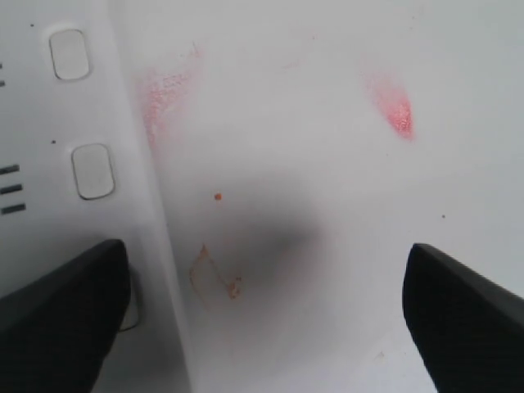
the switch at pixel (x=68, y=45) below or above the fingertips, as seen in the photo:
above
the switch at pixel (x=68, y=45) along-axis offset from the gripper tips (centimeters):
4
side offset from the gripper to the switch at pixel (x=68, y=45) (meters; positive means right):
-0.07
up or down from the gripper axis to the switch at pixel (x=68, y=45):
up
